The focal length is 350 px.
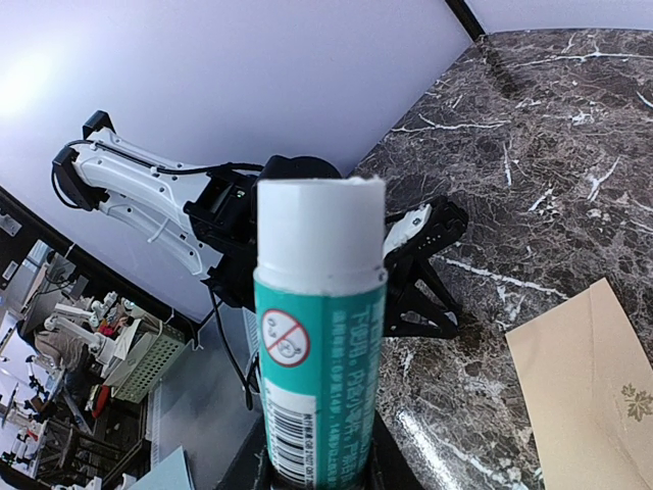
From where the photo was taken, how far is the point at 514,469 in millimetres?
209

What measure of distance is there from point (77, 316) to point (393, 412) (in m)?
1.20

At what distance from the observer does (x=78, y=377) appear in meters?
2.63

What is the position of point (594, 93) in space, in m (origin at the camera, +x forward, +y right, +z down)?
(0.340, 0.377, -0.207)

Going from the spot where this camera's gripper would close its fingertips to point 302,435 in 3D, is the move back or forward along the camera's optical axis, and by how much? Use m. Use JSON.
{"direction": "back", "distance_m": 0.037}

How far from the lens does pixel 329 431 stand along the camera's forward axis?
57mm

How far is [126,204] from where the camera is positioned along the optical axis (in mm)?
423

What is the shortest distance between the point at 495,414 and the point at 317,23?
71.0cm

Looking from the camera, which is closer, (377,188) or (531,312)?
(377,188)

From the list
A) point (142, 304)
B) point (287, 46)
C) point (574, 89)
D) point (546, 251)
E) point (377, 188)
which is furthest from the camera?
point (142, 304)

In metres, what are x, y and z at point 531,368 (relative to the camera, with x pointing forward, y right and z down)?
(0.249, 0.183, 0.104)

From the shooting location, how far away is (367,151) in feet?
2.44

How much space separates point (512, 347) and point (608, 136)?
27.7 centimetres

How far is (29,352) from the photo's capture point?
2624mm

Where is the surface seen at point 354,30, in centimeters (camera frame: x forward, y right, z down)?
(63.7, 7.9, -45.2)

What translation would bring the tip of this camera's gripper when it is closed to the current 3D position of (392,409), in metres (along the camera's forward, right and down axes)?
(0.237, 0.078, 0.118)

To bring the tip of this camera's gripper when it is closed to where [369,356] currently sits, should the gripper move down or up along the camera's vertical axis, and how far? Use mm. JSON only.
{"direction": "up", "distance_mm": 33}

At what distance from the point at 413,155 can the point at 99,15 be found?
653mm

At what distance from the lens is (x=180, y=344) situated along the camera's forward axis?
786 mm

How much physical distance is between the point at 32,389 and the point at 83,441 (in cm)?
94.9

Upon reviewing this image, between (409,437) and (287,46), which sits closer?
(409,437)

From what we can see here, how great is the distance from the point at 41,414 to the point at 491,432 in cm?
347.6

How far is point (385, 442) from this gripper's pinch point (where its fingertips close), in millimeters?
29

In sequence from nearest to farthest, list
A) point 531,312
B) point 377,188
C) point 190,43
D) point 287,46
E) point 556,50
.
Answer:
point 377,188, point 531,312, point 556,50, point 190,43, point 287,46

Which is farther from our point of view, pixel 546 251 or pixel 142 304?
pixel 142 304

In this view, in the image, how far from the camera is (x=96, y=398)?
2.21m

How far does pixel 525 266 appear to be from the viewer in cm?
31.1
